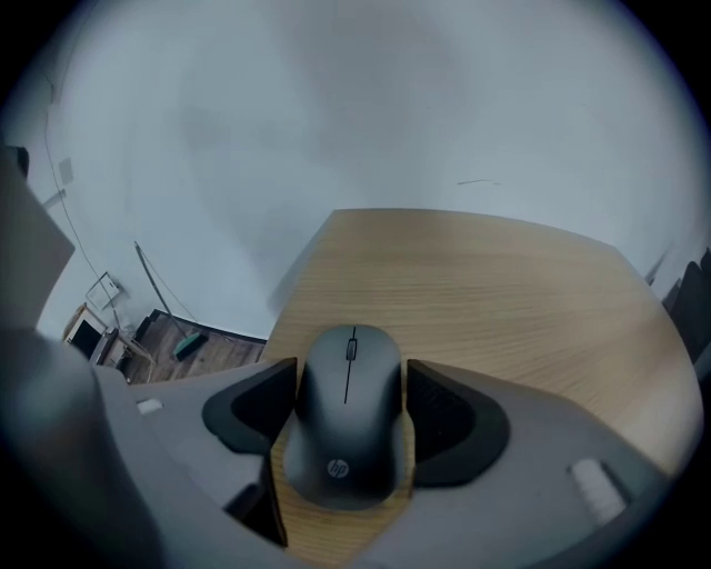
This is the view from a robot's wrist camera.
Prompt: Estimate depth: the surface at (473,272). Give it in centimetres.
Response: ~17.8 centimetres

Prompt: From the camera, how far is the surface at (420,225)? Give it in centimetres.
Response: ~26.9 centimetres

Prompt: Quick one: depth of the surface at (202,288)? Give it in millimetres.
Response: ~606 millimetres

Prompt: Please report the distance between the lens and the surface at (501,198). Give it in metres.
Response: ~0.260 metres

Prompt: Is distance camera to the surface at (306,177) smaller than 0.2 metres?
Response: No

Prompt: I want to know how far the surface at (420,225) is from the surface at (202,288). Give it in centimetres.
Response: ~86.2 centimetres

